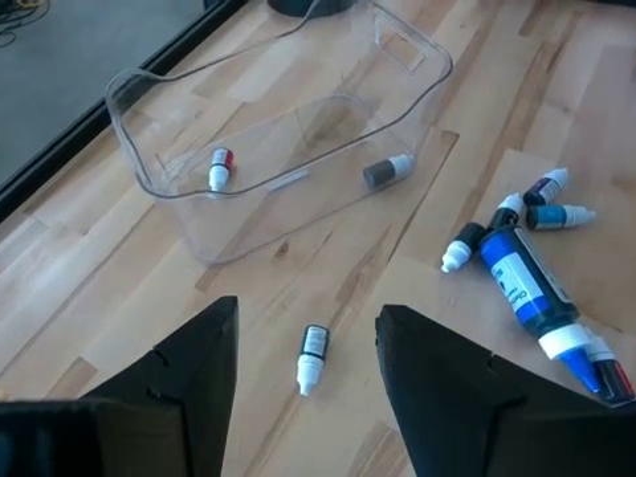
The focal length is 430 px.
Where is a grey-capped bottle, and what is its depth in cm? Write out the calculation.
Location: (387, 168)
Opposite edges: (366, 181), (414, 160)
Apparent size = sqrt((414 - 366)^2 + (181 - 160)^2) = 52 px
Actual size: about 5.0 cm
Depth = focal length * actual size / apparent size = 430 * 5.0 / 52 = 41.3 cm
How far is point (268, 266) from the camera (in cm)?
36.7
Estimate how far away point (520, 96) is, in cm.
44.1
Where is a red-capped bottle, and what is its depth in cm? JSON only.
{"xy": [220, 167], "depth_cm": 41.7}
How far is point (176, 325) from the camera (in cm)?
34.8
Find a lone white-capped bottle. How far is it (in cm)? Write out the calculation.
Location: (312, 358)
Opposite edges: (305, 395), (318, 325)
Apparent size = sqrt((318 - 305)^2 + (395 - 325)^2) = 71 px
Actual size: about 4.9 cm
Depth = focal length * actual size / apparent size = 430 * 4.9 / 71 = 29.7 cm
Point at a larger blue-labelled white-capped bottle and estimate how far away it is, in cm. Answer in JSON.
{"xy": [521, 277], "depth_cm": 29.8}
